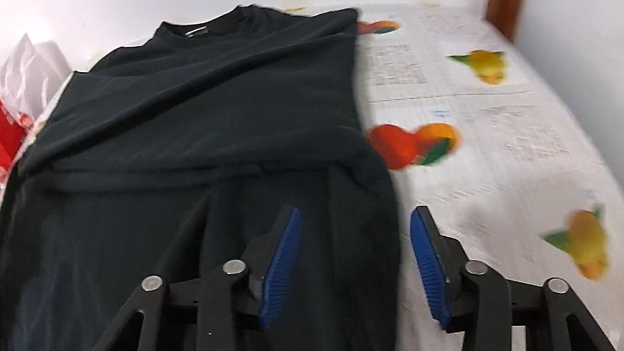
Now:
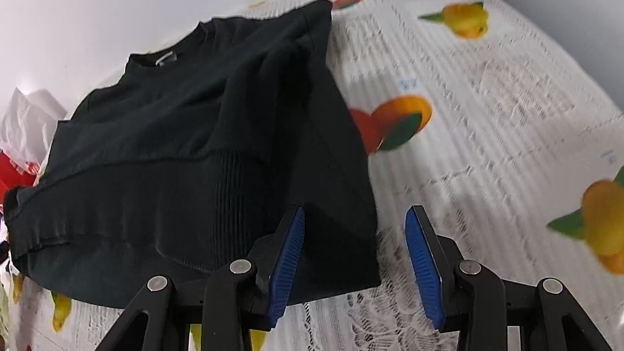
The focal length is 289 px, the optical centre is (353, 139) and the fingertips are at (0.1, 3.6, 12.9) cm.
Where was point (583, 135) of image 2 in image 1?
[573, 175]
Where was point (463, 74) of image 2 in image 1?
[485, 114]
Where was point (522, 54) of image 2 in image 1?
[533, 104]
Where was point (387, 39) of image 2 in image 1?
[423, 71]
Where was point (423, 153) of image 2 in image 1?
[445, 172]
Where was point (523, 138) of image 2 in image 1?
[525, 171]
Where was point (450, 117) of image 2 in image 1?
[471, 146]
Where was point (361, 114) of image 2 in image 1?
[400, 131]
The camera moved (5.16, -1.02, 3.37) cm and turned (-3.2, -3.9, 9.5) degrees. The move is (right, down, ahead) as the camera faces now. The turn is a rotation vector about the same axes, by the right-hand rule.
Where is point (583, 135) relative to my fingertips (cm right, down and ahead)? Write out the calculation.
Same point in image 1: (573, 175)
Lens distortion: too large to triangulate
Depth ~ 16.3 cm
Right of the camera ~ 17.0 cm
Down from the camera ~ -0.3 cm
From the fingertips = (right, down, depth) - fingertips = (17.0, -0.3, 16.3) - (0.1, 3.6, 12.9) = (16.9, -3.9, 3.4) cm
If I closed now, would that point be between the fingertips? no
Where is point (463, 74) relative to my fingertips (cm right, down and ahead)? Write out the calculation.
Same point in image 1: (485, 114)
Lens distortion: too large to triangulate
Depth ~ 23.0 cm
Right of the camera ~ 9.5 cm
Down from the camera ~ -5.6 cm
From the fingertips = (right, down, depth) - fingertips = (9.5, -5.6, 23.0) - (0.1, 3.6, 12.9) = (9.4, -9.2, 10.1) cm
If I closed now, would that point be between the fingertips? no
